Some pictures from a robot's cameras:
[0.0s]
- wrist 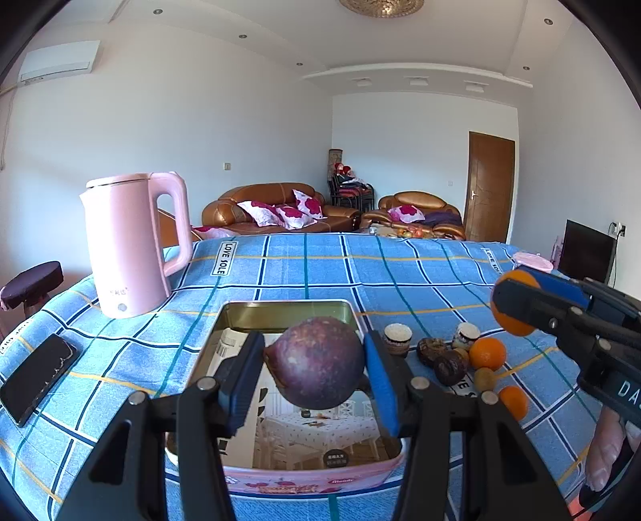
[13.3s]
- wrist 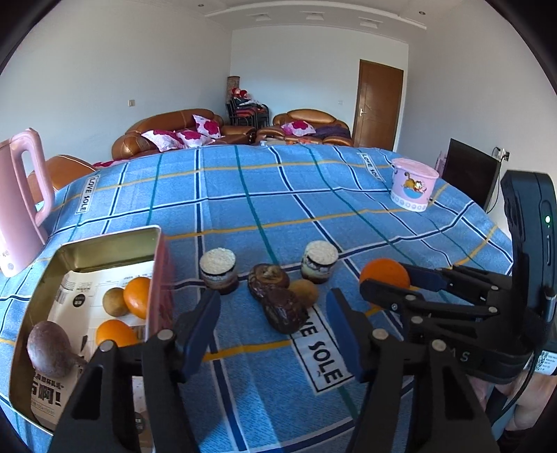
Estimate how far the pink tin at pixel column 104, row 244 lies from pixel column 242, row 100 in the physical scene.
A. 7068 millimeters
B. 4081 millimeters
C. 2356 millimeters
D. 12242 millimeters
B
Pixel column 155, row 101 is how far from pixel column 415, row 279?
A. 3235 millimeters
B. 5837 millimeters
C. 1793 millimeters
A
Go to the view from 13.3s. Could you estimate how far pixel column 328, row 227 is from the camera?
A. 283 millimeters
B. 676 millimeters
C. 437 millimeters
A
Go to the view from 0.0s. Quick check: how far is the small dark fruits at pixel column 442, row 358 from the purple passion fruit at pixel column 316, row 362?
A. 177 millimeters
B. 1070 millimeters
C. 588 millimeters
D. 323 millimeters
A
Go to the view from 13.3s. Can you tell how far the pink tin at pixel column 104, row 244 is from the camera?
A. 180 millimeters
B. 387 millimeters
A
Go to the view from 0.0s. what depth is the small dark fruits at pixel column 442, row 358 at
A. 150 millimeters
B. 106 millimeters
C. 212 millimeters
C
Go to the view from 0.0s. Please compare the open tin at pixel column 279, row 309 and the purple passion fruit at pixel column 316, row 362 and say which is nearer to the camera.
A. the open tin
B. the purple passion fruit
B
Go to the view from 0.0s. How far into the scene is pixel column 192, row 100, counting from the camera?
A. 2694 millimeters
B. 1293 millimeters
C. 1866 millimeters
C
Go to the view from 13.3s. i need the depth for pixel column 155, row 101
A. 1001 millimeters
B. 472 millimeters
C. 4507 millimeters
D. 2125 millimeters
D
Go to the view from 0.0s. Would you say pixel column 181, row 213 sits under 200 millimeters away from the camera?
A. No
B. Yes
A
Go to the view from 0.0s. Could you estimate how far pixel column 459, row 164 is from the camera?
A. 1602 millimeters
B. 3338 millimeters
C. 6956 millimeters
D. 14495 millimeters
B
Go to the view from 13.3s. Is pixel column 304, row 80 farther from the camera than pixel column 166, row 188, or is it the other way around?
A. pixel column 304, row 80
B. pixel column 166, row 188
A
